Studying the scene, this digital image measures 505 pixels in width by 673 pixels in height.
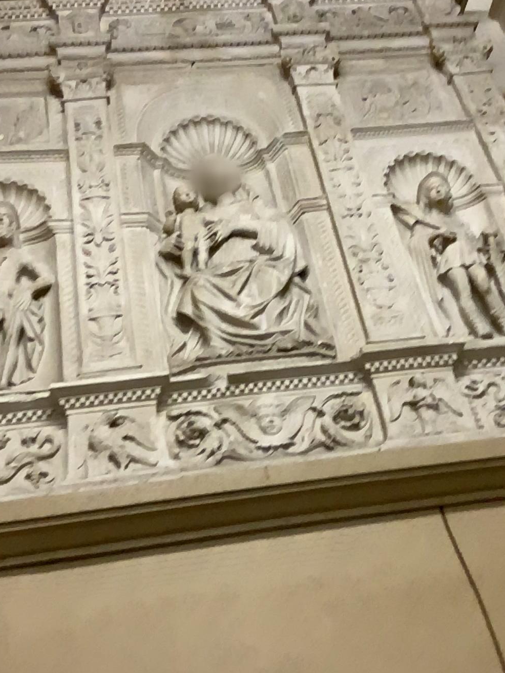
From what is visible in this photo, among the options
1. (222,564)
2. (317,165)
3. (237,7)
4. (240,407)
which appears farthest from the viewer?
(237,7)

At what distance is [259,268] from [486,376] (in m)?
0.70

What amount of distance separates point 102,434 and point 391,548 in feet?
2.41

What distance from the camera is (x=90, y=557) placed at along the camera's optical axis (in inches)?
70.8

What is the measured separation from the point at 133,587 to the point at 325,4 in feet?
7.51

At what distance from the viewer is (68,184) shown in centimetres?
252

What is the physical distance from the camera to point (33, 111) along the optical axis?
2.72 metres

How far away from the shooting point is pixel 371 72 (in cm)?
295

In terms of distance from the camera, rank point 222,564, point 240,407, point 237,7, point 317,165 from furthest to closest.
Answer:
point 237,7 > point 317,165 > point 240,407 > point 222,564

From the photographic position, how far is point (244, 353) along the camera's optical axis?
219 cm

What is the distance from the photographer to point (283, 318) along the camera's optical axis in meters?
2.27

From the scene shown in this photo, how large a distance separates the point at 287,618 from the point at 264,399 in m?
0.56

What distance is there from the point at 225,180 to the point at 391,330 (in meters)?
0.75

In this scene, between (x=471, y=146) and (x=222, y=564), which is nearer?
(x=222, y=564)

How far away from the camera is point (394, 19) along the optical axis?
308cm

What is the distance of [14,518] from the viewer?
1.75m

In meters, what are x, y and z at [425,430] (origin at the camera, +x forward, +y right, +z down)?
(2.04, 0.43, 0.23)

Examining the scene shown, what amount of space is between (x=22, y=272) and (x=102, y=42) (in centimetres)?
105

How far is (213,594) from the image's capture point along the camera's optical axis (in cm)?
178

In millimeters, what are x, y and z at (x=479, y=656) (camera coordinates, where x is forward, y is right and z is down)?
(1742, 477, 674)

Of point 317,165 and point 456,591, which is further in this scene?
point 317,165

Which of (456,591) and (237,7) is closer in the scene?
(456,591)

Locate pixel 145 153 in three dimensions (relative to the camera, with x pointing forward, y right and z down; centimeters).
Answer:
(266, -35, -59)
